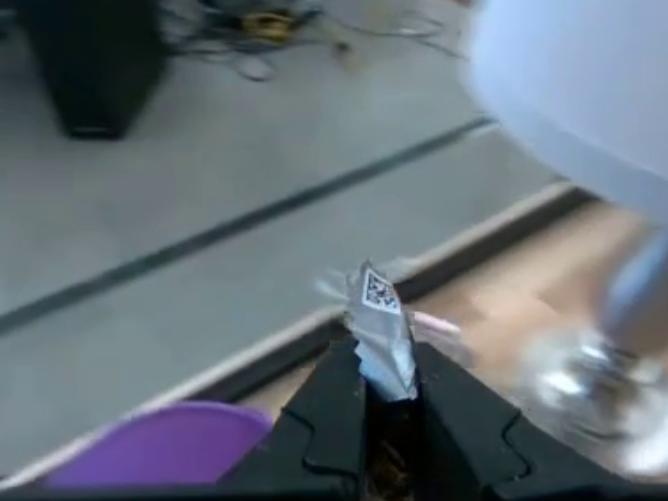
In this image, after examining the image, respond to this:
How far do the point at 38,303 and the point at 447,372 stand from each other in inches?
71.29

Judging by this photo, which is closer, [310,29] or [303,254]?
[303,254]

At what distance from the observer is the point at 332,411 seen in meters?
0.075

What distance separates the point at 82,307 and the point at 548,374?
4.989 ft

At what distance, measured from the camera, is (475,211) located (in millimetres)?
1918

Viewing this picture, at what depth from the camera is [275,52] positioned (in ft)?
9.110

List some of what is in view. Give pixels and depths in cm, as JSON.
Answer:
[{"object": "candy", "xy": [378, 312], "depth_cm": 10.0}, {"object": "purple basket", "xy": [156, 447], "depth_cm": 32.1}]

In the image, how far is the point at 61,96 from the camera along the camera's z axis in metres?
2.161

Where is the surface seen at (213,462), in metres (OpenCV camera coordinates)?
(-0.072, 0.127, 0.338)

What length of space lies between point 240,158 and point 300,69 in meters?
0.718

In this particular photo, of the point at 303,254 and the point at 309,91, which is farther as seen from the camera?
the point at 309,91

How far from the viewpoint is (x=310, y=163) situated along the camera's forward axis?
7.034 feet

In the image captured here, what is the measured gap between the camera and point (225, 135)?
2293mm

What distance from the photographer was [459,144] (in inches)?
86.87

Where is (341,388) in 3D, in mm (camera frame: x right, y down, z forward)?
(1, 20, 83)

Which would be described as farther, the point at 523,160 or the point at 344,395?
the point at 523,160

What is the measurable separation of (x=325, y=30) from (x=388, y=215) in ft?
4.767

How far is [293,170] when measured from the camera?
2.110m
